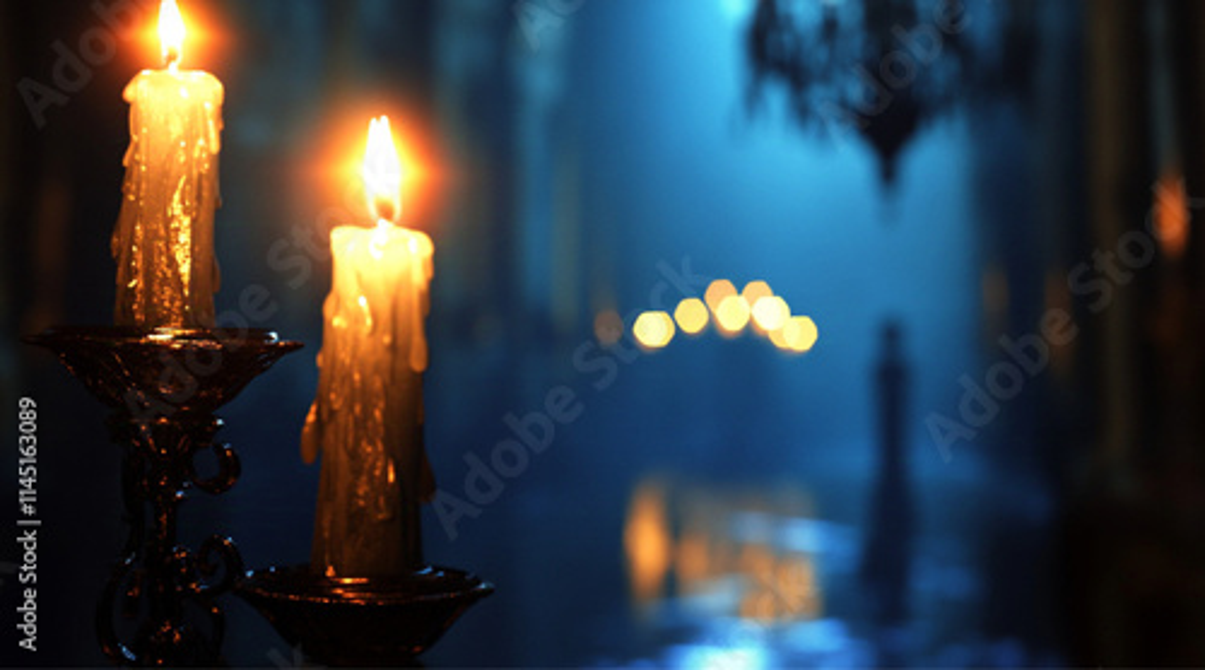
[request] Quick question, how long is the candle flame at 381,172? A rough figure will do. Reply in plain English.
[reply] Judging from the image, the candle flame at 381,172 is about 3 centimetres long.
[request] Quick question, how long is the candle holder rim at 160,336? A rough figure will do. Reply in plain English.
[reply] Judging from the image, the candle holder rim at 160,336 is about 7 centimetres long.
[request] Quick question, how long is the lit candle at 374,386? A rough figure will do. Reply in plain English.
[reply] Judging from the image, the lit candle at 374,386 is about 11 centimetres long.
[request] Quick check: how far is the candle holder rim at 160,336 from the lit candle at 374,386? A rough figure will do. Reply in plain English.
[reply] The distance separating the candle holder rim at 160,336 and the lit candle at 374,386 is roughly 6 centimetres.
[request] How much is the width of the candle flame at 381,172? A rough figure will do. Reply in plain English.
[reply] In reality, the candle flame at 381,172 is 1 centimetre wide.
